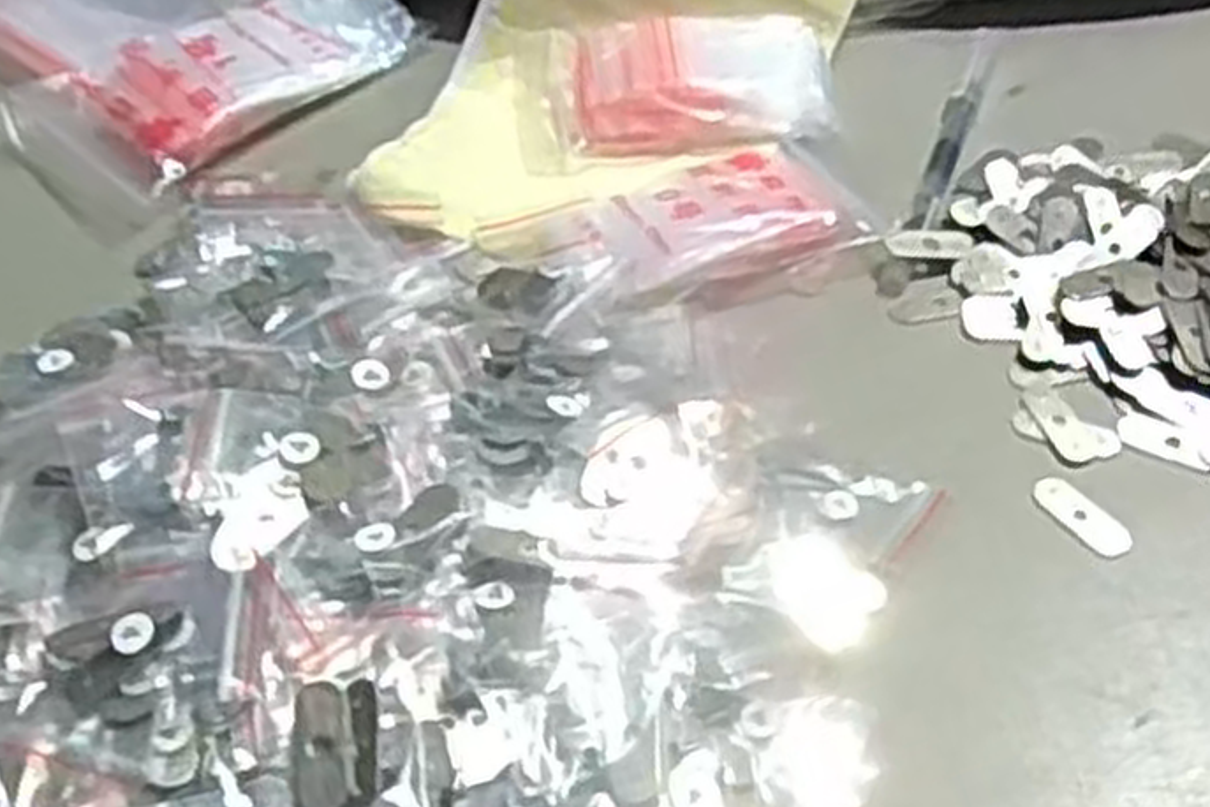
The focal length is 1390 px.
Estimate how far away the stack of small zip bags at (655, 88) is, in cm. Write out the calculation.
Opposite edges: (518, 96), (829, 77)
Actual size ≈ 11.4 cm
Size in the image = √((829 - 518)² + (96 - 77)²) = 312 px
Distance from the camera = focal length · actual size / size in the image = 1390 · 11.4 / 312 = 50.8 cm
